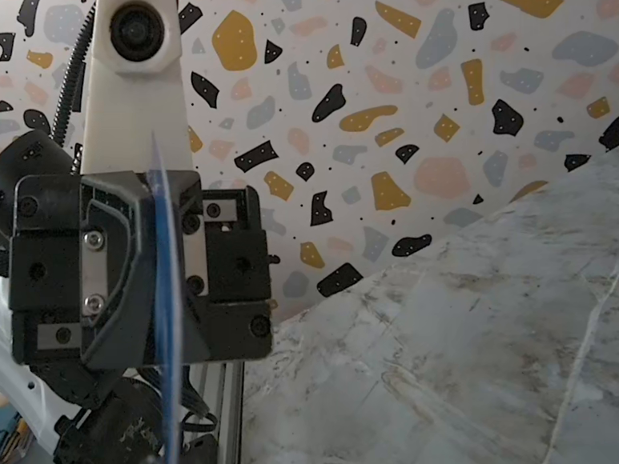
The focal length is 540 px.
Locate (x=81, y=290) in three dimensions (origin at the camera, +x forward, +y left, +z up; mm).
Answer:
(185, 83, -20)

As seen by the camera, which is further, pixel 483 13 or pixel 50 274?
pixel 483 13

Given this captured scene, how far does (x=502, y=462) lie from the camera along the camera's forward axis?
16.41 inches

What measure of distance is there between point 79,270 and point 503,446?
33.3cm

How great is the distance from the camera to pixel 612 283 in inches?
19.63

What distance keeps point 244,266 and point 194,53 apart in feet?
1.584

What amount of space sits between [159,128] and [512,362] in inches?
14.30

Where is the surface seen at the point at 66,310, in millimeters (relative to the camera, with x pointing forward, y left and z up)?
(200, 96, -30)

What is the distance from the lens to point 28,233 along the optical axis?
187 millimetres

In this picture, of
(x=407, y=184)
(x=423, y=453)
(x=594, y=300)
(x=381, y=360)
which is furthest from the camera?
(x=407, y=184)

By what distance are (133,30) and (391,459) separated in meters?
0.370

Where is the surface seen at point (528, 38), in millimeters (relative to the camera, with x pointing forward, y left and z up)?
(664, -232, 205)

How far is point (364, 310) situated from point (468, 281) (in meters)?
0.108

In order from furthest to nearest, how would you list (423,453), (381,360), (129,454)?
(381,360), (423,453), (129,454)

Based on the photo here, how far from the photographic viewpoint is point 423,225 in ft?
2.412

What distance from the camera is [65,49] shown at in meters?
0.625

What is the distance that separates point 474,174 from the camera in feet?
2.352

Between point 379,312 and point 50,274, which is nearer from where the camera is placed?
point 50,274

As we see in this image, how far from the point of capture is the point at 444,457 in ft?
1.443

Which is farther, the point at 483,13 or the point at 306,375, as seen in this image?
the point at 483,13

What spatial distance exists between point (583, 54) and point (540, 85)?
49 mm

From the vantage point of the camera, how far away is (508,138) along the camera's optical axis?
0.704 metres

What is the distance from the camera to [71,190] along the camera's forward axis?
7.54 inches
